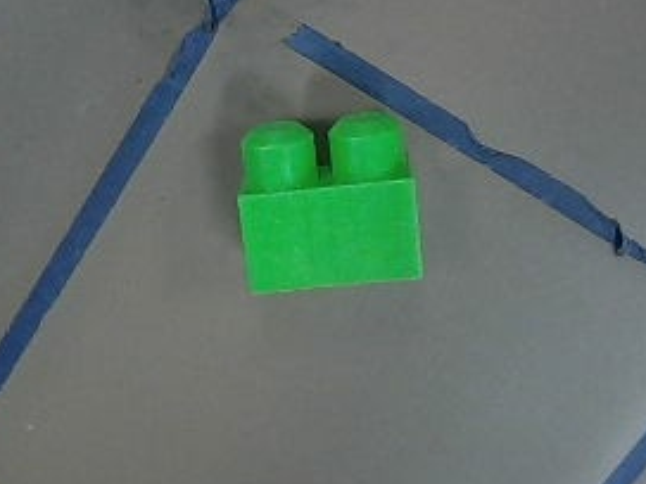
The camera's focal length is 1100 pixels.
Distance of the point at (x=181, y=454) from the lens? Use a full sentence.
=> Along the camera's viewing axis, the point at (x=181, y=454) is 45.5 centimeters out.
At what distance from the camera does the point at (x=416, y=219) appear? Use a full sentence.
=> Looking through the camera, the point at (x=416, y=219) is about 38.7 centimeters away.
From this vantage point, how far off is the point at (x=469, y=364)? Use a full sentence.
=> Measured from the camera, the point at (x=469, y=364) is 43.9 centimeters away.
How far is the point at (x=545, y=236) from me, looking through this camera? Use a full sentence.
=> In this image, the depth of the point at (x=545, y=236) is roughly 42.1 centimeters.
